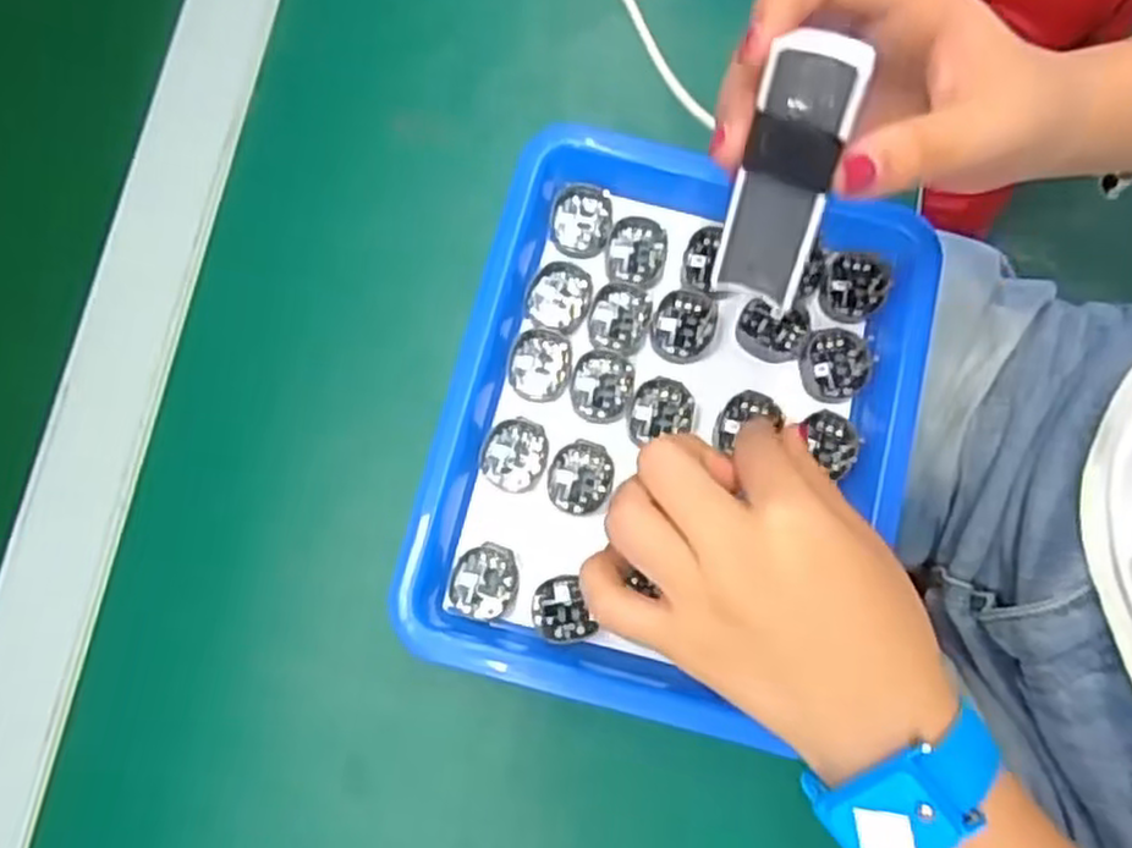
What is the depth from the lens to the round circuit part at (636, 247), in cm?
36.2
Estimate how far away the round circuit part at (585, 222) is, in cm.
36.8
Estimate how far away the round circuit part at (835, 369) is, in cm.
35.5
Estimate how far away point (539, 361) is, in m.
0.350
